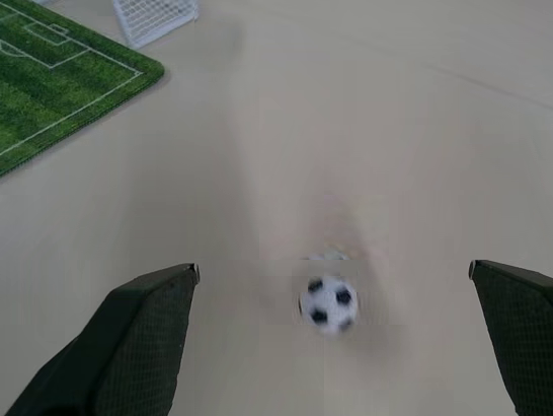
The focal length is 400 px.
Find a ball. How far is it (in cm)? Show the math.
Location: (329, 299)
Edge pixels: (307, 286), (354, 322)
Size in the image = sqrt((354 - 307)**2 + (322 - 286)**2) = 59 px
Actual size ~ 2.5 cm
Depth = focal length * actual size / size in the image = 400 * 2.5 / 59 = 16.9 cm
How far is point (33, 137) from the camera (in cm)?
22.4
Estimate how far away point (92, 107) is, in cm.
24.1
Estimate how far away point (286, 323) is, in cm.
16.0
